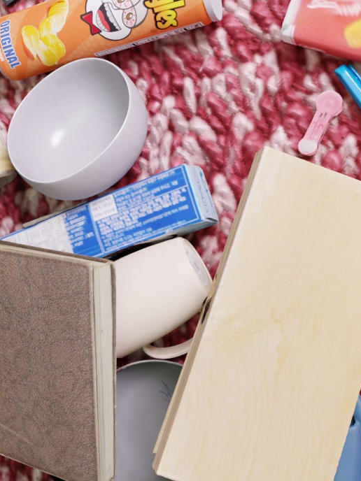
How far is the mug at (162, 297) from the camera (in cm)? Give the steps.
Opposite edges: (182, 237), (118, 357)
True span ≈ 12.4 cm
Span in pixels = √((182 - 118)² + (357 - 237)²) = 136 px
Focal length ≈ 640 px
Distance = focal length · true span / span in pixels = 640 · 12.4 / 136 = 58.4 cm
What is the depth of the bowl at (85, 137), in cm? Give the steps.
Opposite edges: (76, 59), (76, 199)
True span ≈ 13.0 cm
Span in pixels = 199 - 59 = 140 px
Distance = focal length · true span / span in pixels = 640 · 13.0 / 140 = 59.4 cm
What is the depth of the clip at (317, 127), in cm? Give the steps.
Opposite edges: (334, 91), (307, 156)
True span ≈ 6.0 cm
Span in pixels = √((334 - 307)² + (156 - 91)²) = 70 px
Distance = focal length · true span / span in pixels = 640 · 6.0 / 70 = 54.9 cm
